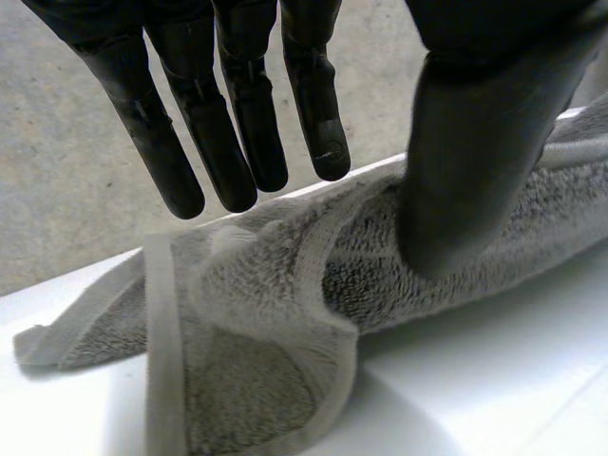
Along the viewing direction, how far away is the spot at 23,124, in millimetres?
475
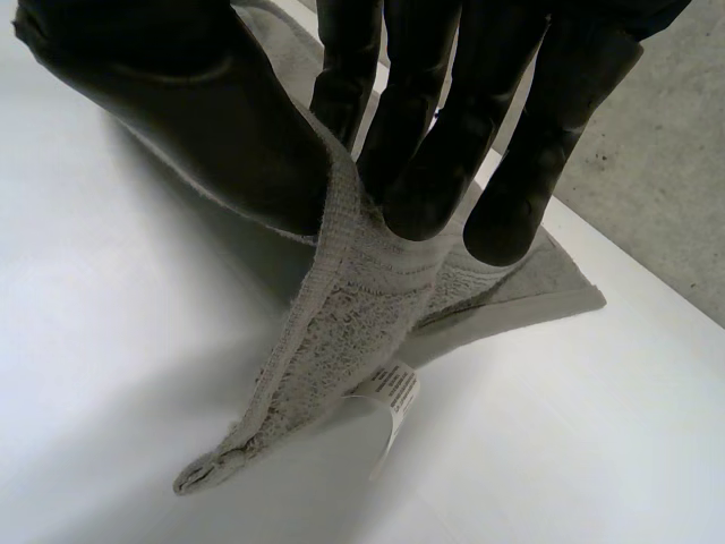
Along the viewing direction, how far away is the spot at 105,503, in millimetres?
132
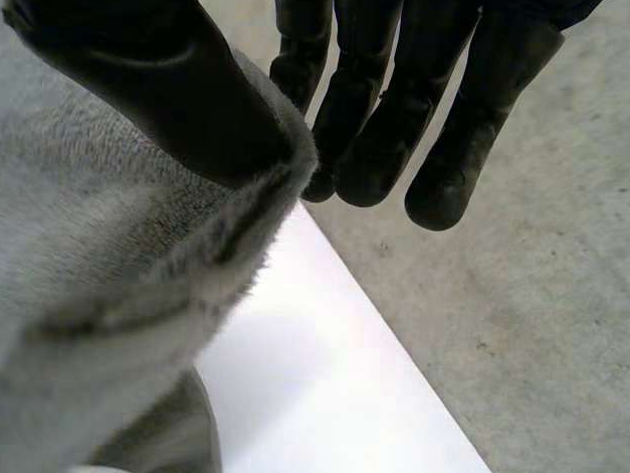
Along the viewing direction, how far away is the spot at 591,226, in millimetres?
501
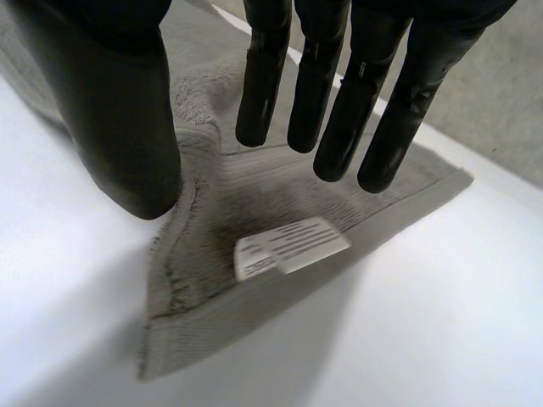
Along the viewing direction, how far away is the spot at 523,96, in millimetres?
504
